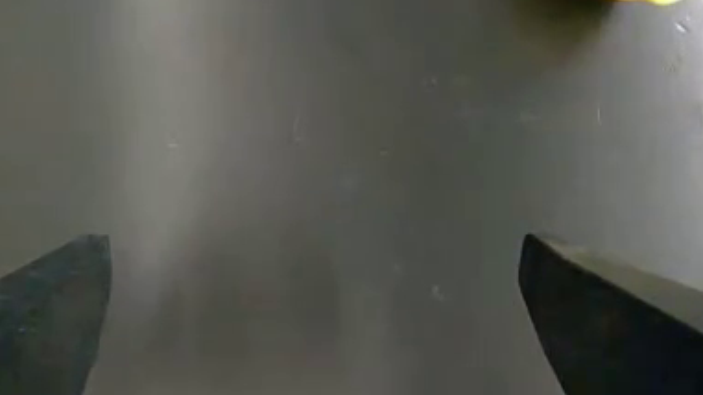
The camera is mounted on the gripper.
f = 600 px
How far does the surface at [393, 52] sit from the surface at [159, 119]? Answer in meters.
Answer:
0.11 m.
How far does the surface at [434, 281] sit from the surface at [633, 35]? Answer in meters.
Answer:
0.15 m.
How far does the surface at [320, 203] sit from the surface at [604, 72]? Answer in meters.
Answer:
0.15 m.
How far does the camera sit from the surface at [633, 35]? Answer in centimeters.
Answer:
30 cm.
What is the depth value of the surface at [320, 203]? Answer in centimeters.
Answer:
25 cm.
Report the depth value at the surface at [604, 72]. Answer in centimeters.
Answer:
29 cm.
